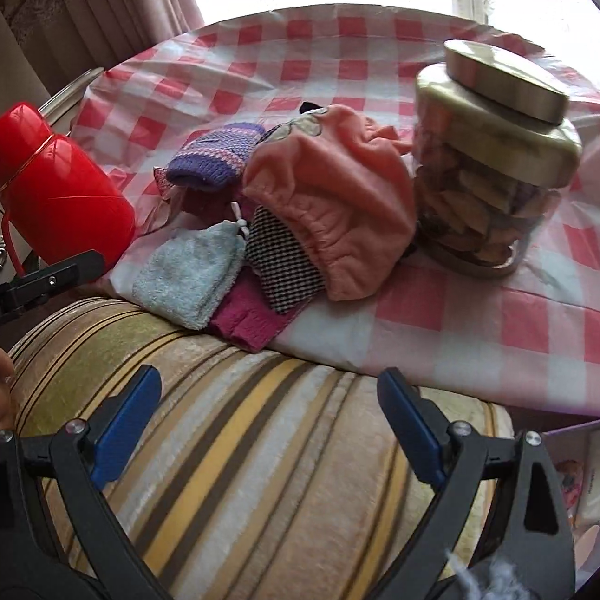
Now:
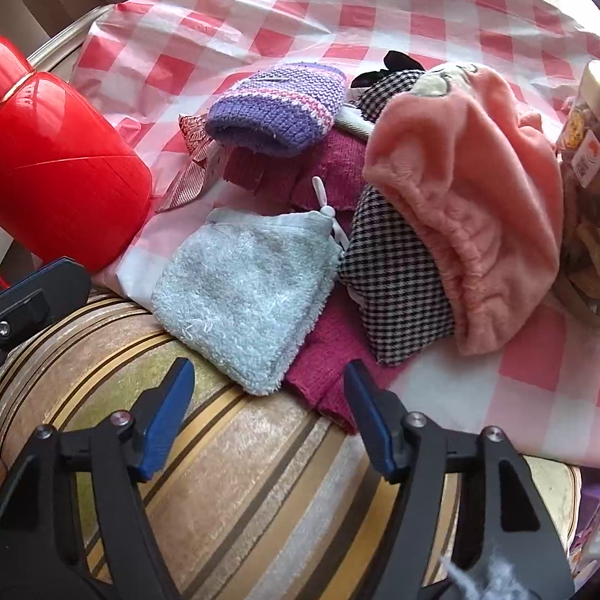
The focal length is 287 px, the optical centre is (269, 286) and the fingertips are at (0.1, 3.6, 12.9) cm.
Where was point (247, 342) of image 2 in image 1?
[185, 296]
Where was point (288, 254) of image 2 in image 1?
[210, 246]
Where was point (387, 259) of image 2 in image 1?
[268, 241]
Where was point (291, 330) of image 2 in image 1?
[211, 288]
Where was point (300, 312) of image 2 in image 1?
[216, 277]
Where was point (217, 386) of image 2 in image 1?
[169, 330]
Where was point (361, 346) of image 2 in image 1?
[262, 302]
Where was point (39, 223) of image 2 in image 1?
[56, 239]
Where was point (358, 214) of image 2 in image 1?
[252, 219]
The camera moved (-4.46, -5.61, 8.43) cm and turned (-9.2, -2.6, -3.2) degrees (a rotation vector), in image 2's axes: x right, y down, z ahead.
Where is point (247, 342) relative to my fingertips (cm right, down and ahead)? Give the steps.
Same point in image 1: (185, 296)
Lens distortion: small
With the camera's turn undone = (185, 296) rotated by (9.2, 2.6, 3.2) degrees = (199, 246)
Shift in y = 246 - 342 = -96 px
Pixels from centre = 246 - 286 = -40 px
Depth = (focal length * move down - pixels from centre * move ahead) / shift = (287 * (-5.61) - (-40) * 8.43) / (-96) = (-1610.07 - (-337.2)) / (-96) = -1272.87 / (-96) = 13.3 cm
Right of the camera = (x - centre x) * depth / focal length = (247 - 269) * 13.3 / 287 = -1.0 cm
Down from the camera = (y - centre y) * depth / focal length = (342 - 286) * 13.3 / 287 = 2.6 cm
Offset = (right, down, depth) - fingertips = (-1.0, 2.6, 13.3) - (0.1, 3.6, 12.9) = (-1.1, -1.0, 0.4) cm
Between the fingers? maybe
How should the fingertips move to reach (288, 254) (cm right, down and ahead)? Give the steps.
Same point in image 1: (210, 246)
Lens distortion: small
With the camera's turn undone = (210, 246) rotated by (9.2, 2.6, 3.2) degrees = (225, 195)
Shift in x = 225 - 288 = -63 px
Pixels from centre = 225 - 269 = -44 px
Depth = (focal length * move right - pixels from centre * move ahead) / shift = (287 * (-4.46) - (-44) * 8.43) / (-63) = (-1280.02 - (-370.92)) / (-63) = -909.1 / (-63) = 14.4 cm
Right of the camera = (x - centre x) * depth / focal length = (288 - 269) * 14.4 / 287 = 1.0 cm
Down from the camera = (y - centre y) * depth / focal length = (254 - 286) * 14.4 / 287 = -1.6 cm
Offset = (right, down, depth) - fingertips = (1.0, -1.6, 14.4) - (0.1, 3.6, 12.9) = (0.9, -5.2, 1.5) cm
Between the fingers? no
